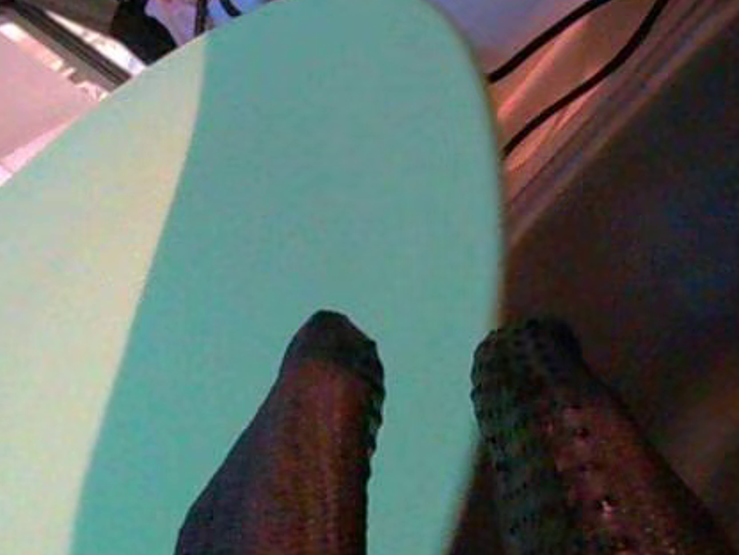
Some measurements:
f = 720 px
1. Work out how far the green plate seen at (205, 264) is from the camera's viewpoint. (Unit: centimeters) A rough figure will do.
19 centimeters.
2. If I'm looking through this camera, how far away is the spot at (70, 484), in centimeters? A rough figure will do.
19 centimeters.
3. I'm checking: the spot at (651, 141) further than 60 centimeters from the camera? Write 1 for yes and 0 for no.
0
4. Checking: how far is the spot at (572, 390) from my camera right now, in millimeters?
76 millimeters.
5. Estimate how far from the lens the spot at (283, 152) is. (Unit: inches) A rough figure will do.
8 inches.
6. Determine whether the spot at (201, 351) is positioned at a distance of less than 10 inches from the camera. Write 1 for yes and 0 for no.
1
